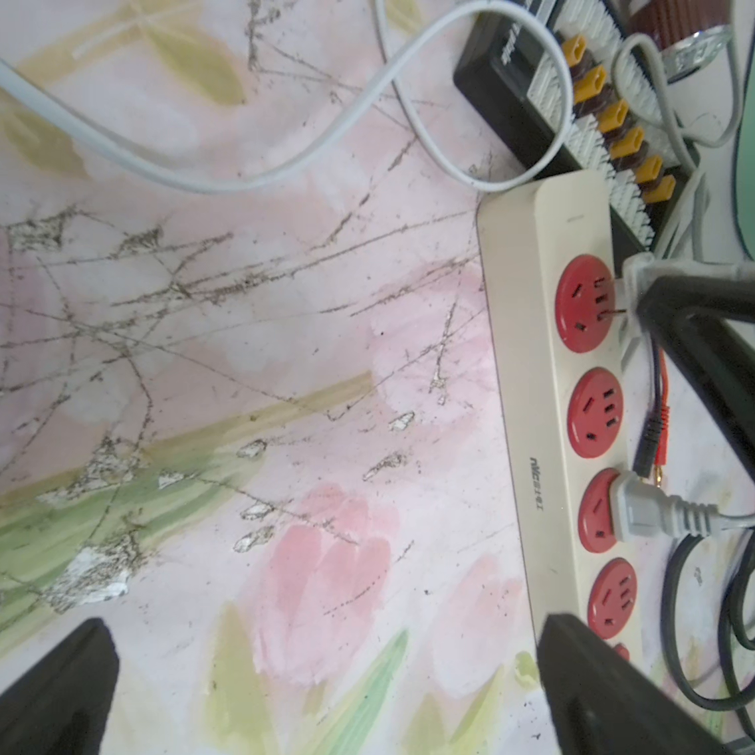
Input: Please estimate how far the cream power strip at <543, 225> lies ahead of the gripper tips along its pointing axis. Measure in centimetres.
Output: Around 11 cm
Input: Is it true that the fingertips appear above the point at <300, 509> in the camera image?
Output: No
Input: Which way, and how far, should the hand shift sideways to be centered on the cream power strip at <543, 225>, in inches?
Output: 3 in right
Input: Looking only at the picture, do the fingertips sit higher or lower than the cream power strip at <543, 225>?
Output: Lower
